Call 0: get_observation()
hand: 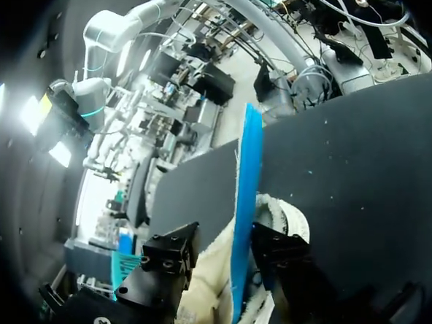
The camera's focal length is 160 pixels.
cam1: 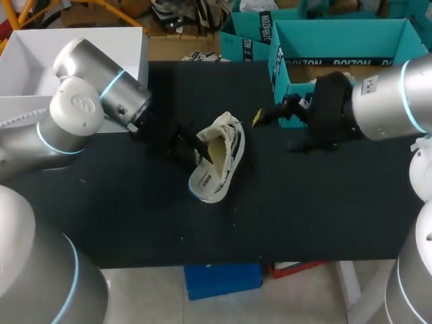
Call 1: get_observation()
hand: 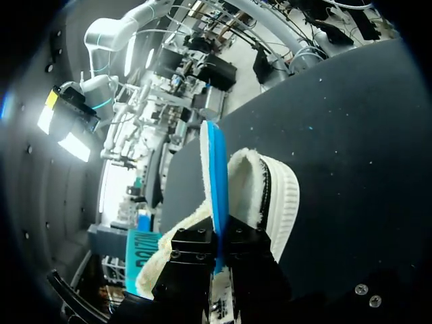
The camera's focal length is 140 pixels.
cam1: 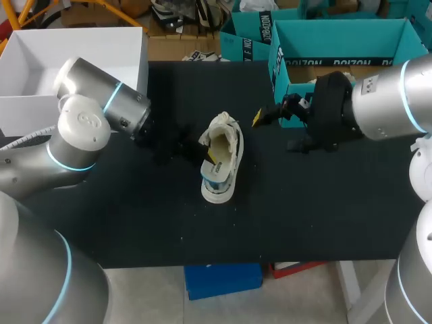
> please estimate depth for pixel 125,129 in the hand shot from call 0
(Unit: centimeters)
around 171.4 centimeters
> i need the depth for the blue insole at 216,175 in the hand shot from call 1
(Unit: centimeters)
around 9.0 centimeters
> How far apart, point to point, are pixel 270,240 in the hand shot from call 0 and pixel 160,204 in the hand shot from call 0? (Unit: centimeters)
around 55.5 centimeters
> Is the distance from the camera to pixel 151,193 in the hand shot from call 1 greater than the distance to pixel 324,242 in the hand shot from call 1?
yep
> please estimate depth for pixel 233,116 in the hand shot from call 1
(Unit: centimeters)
around 27.3 centimeters
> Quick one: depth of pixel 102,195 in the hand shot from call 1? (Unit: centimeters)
around 357.9 centimeters
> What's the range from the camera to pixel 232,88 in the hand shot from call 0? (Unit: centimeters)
around 212.7 centimeters
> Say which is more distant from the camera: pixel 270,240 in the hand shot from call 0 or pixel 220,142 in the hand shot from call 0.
pixel 220,142 in the hand shot from call 0
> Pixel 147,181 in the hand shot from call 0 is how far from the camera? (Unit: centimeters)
around 118.5 centimeters
